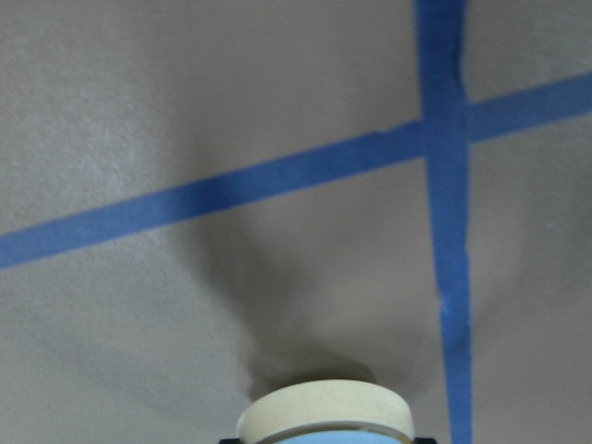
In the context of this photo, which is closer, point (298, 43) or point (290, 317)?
point (298, 43)

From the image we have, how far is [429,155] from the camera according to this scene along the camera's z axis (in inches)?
4.48

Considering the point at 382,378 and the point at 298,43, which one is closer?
the point at 298,43

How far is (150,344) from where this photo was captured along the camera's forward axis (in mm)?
161

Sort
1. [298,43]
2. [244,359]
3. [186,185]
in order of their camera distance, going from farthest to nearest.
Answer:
[244,359] → [186,185] → [298,43]

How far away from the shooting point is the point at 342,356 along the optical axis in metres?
0.174

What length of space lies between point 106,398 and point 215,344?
0.061 m

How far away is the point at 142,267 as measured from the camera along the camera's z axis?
0.440ft

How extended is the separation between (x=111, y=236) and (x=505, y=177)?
11.4 cm

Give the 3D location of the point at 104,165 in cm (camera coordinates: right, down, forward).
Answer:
(-4.9, -1.5, 10.9)

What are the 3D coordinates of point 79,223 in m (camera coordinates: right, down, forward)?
(-0.061, 0.000, 0.121)

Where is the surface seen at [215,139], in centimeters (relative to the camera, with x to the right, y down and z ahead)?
(-2.0, -2.1, 10.6)

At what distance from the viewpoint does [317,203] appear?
12.2 cm

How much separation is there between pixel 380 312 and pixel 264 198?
67mm

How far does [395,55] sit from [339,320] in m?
0.097

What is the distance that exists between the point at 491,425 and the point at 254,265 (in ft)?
0.563

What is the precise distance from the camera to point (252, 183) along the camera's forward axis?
4.56 inches

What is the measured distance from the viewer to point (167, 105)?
0.100 m

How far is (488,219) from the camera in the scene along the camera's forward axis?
13.1cm

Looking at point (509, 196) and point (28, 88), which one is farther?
point (509, 196)

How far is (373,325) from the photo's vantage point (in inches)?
6.34

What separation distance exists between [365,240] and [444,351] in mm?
75

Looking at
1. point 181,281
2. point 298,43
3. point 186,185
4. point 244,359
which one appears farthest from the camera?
point 244,359
